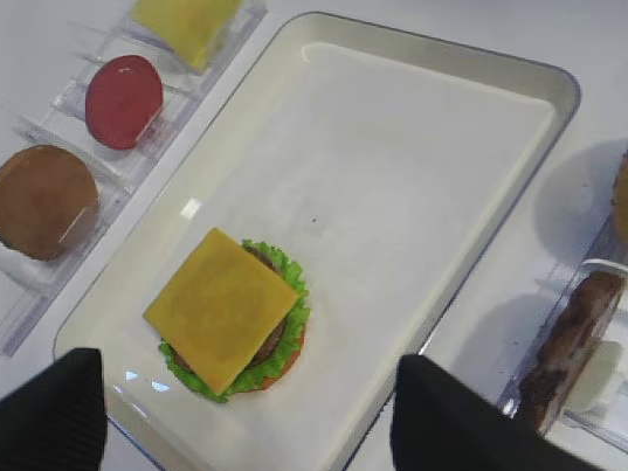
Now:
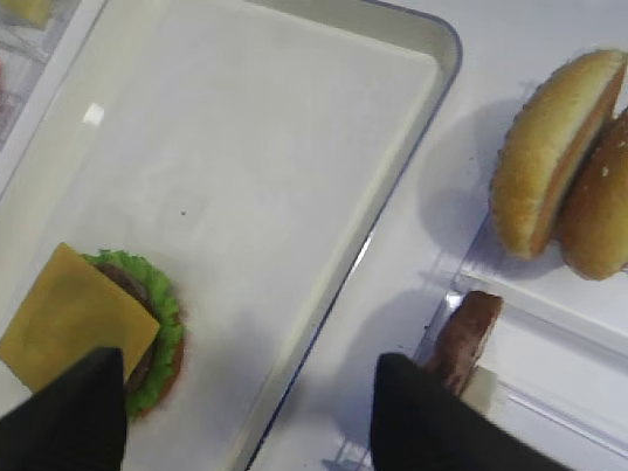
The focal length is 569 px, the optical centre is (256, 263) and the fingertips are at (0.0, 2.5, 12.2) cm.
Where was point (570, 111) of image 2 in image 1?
out of view
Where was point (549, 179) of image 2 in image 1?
out of view
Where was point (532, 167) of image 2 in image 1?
out of view
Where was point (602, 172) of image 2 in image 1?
out of view
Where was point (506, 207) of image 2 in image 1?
out of view
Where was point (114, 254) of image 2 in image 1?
[254, 244]
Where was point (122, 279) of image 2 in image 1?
[266, 261]
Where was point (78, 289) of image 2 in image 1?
[227, 265]
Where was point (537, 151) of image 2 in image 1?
out of view
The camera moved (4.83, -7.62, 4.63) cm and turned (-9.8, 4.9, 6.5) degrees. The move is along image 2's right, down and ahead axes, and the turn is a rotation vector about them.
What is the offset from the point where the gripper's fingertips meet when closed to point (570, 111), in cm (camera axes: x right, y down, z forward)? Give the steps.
Same point in image 1: out of view, so can't triangulate
Estimated depth ~ 21.9 cm
Right of the camera ~ 11.9 cm
Down from the camera ~ -5.8 cm
From the fingertips = (right, down, depth) - fingertips = (11.9, -5.8, 21.9) - (0.0, 2.5, 12.2) = (11.9, -8.3, 9.7) cm
Is that point where the fingertips would close? no
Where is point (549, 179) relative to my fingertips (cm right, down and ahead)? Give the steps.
Same point in image 1: out of view, so can't triangulate
Estimated depth ~ 22.4 cm
Right of the camera = (x - centre x) * depth / focal length = (549 - 256) * 22.4 / 569 = 11.5 cm
Down from the camera = (y - centre y) * depth / focal length = (179 - 263) * 22.4 / 569 = -3.3 cm
From the fingertips = (right, down, depth) - fingertips = (11.5, -3.3, 22.4) - (0.0, 2.5, 12.2) = (11.5, -5.8, 10.2) cm
Is that point where the fingertips would close? no
